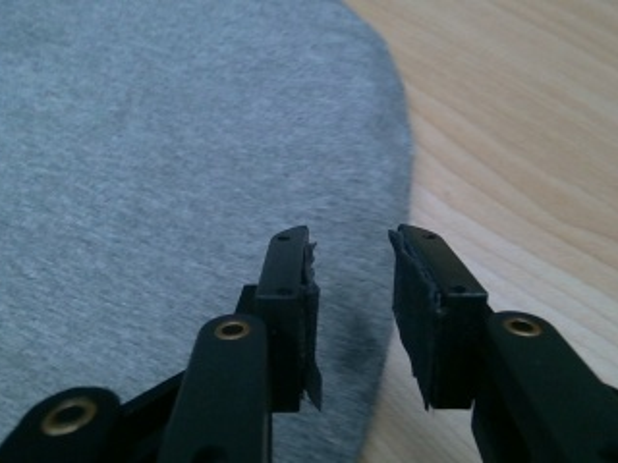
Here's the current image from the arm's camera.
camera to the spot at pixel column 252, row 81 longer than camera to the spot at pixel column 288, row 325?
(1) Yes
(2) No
(1)
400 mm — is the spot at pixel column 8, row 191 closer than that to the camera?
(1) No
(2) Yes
(2)
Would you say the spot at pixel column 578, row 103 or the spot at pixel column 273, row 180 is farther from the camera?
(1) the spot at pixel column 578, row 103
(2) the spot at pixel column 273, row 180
(1)
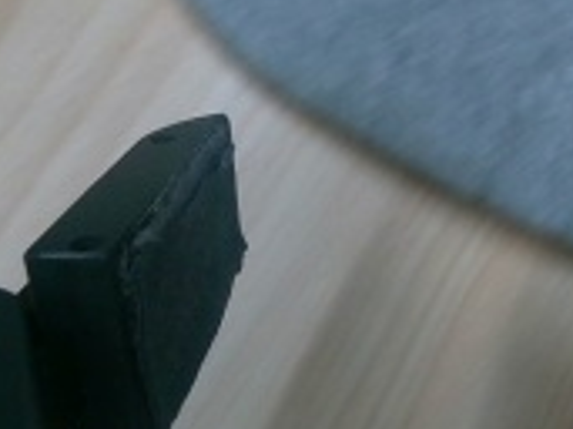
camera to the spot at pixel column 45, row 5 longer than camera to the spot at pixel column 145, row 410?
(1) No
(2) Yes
(2)
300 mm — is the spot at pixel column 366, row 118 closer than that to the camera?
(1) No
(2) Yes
(2)
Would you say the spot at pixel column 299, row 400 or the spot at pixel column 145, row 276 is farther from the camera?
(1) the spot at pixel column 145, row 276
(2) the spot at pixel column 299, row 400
(2)
